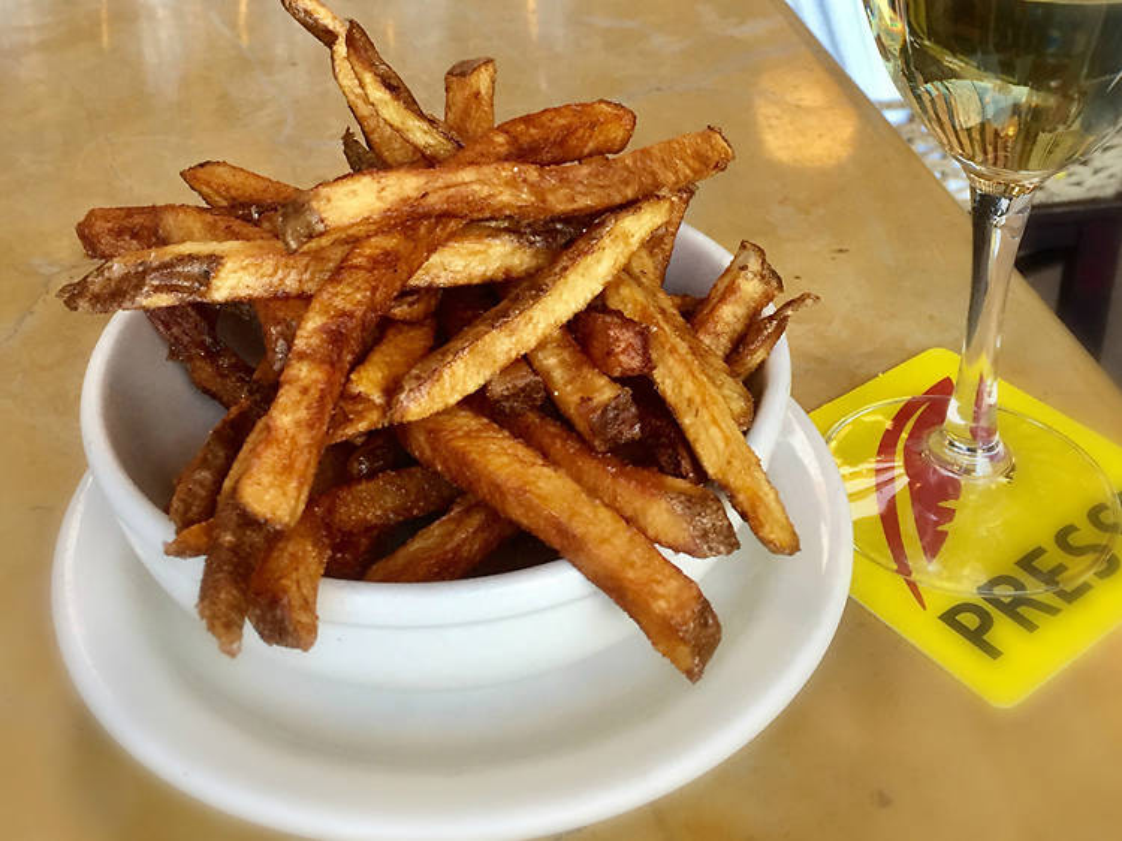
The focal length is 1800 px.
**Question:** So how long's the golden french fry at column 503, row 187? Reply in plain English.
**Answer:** 0.09 meters, roughly.

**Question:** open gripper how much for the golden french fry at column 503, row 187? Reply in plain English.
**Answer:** 0.01 meters, roughly.

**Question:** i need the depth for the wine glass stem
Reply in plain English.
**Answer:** Roughly 0.44 meters.

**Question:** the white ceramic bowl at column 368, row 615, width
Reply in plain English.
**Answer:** Something like 0.12 meters.

